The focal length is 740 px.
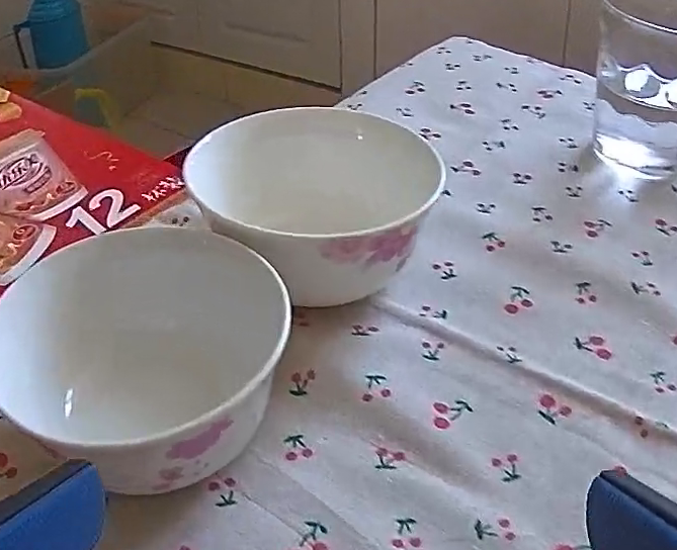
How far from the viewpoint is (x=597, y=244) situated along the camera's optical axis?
1.210 feet

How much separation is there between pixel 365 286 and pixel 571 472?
113 millimetres

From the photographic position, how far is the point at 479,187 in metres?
0.41

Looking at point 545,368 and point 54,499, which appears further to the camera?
point 545,368

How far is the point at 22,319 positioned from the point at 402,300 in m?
0.16

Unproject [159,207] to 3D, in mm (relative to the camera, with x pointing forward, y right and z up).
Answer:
(440, -106, 40)

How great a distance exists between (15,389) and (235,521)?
0.09m

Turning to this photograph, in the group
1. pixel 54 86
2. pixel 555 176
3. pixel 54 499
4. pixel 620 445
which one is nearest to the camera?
pixel 54 499

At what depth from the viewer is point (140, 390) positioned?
293 millimetres

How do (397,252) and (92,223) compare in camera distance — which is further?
(92,223)

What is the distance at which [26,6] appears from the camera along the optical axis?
65.01 inches

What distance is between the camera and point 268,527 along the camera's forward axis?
24.8cm

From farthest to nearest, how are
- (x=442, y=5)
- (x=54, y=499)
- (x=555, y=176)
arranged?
(x=442, y=5) > (x=555, y=176) > (x=54, y=499)

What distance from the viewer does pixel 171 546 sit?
24.0 cm

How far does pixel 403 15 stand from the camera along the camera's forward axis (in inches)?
52.68

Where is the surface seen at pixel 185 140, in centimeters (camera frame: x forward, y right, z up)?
(158.5, -32.8, 29.1)

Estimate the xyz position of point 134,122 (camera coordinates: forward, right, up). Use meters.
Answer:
(1.669, -0.469, 0.351)

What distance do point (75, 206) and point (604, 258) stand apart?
308 mm

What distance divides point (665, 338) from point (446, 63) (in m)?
0.30

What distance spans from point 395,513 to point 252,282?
0.318 ft

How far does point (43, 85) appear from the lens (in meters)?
1.45

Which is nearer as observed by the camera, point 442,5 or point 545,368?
point 545,368

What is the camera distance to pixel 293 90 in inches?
62.63
